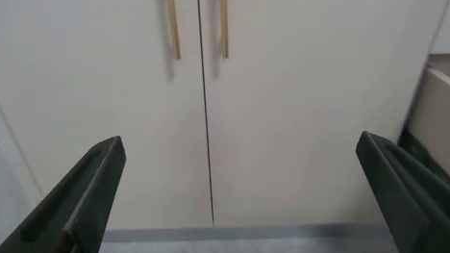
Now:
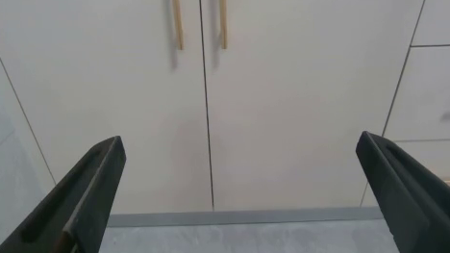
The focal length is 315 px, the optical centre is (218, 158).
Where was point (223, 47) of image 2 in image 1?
[224, 56]
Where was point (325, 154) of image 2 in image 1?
[333, 168]
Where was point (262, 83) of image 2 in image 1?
[266, 93]
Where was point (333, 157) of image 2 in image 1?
[341, 171]
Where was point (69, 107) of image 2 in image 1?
[57, 119]
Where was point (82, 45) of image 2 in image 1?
[69, 54]
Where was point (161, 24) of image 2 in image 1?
[156, 31]
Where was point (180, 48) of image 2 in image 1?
[177, 57]
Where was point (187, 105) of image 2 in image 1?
[185, 117]
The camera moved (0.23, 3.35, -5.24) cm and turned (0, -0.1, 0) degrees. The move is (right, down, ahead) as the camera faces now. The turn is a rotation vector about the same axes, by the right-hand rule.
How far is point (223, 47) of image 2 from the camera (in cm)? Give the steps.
Match in image 1: (224, 56)
Lens distortion: small
With the camera's turn undone = (224, 56) rotated by (0, 0.1, 0) degrees = (225, 56)
Parallax in y = 56 - 47 = 9 px, too small to triangulate
Depth ~ 60.2 cm
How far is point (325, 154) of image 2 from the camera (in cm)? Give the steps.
Match in image 1: (333, 168)
Lens distortion: small
With the camera's turn undone = (333, 168) rotated by (0, 0.1, 0) degrees = (334, 168)
Parallax in y = 168 - 154 = 14 px
Pixels from centre = 168 - 158 = 10 px
Depth = (focal length * move down - pixels from centre * move ahead) / parallax = (315 * 3.35 - 10 * (-5.24)) / 14 = (1055.25 - (-52.4)) / 14 = 1107.65 / 14 = 79.1 cm
